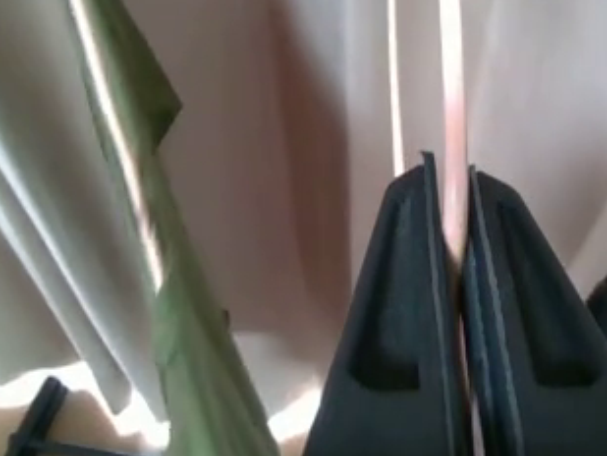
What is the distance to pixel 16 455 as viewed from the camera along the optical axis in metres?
1.132

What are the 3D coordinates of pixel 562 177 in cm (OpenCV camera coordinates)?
(25.9, -5.0, 60.5)

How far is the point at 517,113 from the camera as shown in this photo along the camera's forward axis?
0.570 meters

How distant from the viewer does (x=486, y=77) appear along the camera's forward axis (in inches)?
21.69

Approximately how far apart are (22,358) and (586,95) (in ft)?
3.293

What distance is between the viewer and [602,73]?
511mm

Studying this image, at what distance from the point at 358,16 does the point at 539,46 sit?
15.6cm

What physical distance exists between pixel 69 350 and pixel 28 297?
166 mm

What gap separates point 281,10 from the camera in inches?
22.41

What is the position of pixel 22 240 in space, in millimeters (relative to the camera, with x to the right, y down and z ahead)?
(-334, 15, 832)

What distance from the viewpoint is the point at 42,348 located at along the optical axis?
3.638 feet

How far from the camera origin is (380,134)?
0.645 meters

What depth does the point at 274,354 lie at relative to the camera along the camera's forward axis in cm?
106.2

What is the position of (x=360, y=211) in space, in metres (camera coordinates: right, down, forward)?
(0.070, -0.020, 0.750)

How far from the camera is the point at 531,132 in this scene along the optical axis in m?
0.580

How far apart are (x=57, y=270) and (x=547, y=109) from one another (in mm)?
650
